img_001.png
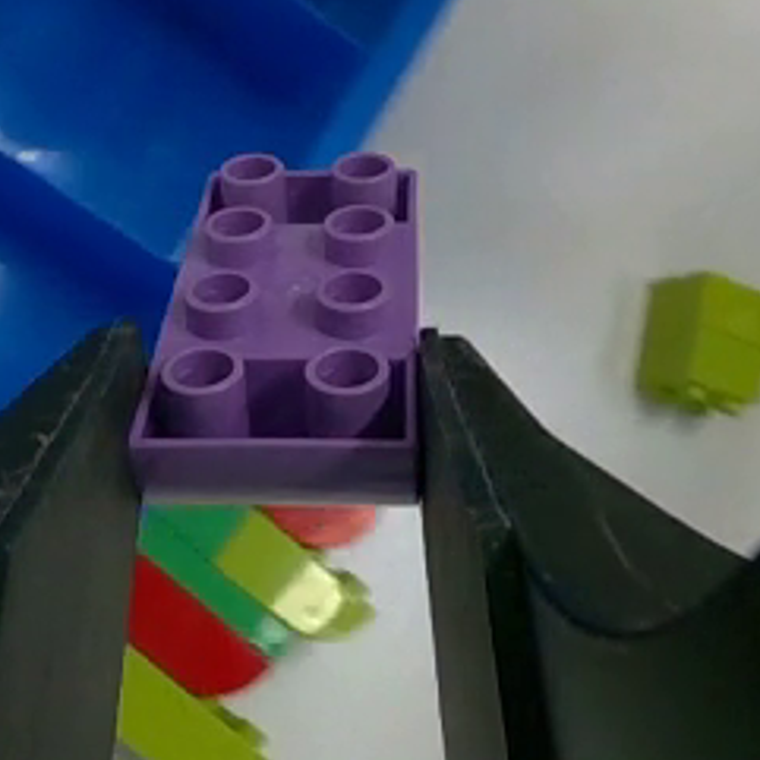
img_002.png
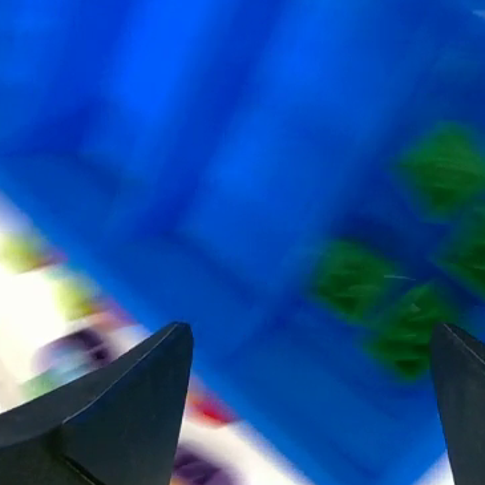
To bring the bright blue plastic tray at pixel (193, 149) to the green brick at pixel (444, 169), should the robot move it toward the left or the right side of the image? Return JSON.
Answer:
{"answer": "right"}
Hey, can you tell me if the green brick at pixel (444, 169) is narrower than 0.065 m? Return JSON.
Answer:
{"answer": true}
